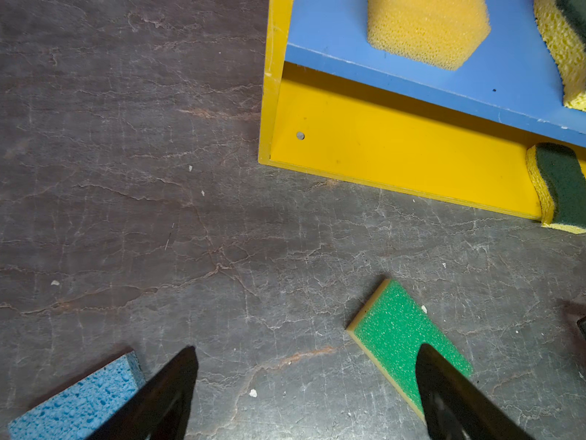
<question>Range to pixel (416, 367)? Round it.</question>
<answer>4 inches</answer>
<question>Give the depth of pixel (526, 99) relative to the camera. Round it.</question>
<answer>7 inches</answer>
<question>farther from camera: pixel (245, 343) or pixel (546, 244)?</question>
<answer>pixel (546, 244)</answer>
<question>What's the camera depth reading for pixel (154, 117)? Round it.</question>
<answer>11 inches</answer>
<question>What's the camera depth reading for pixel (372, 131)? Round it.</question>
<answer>12 inches</answer>
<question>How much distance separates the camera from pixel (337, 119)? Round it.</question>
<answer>12 inches</answer>
